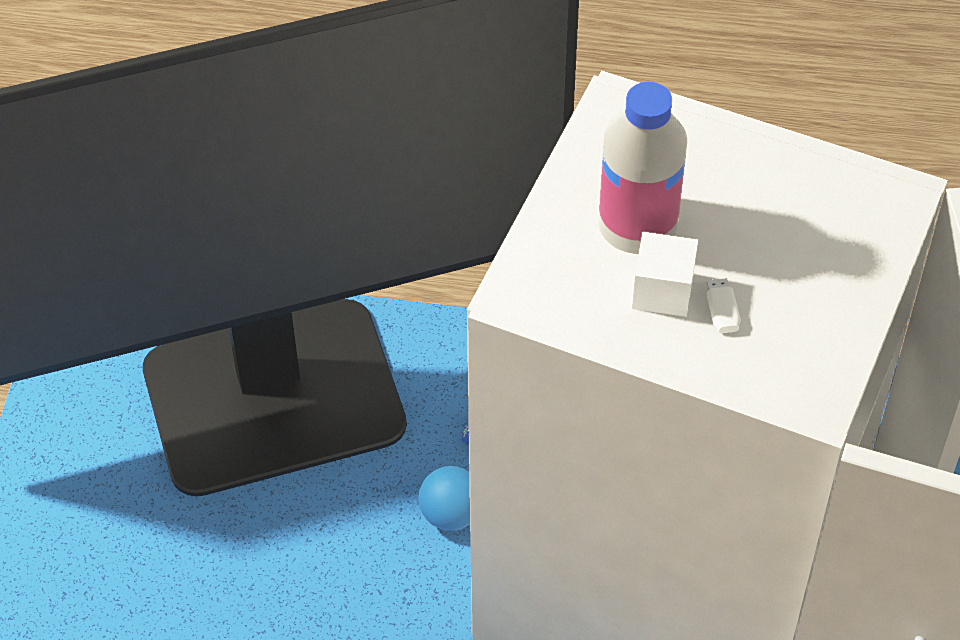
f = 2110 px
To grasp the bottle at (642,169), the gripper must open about 0.05m.
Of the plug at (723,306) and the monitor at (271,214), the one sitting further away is the monitor.
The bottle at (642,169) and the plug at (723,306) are 0.11m apart.
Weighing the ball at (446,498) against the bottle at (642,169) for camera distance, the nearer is the bottle.
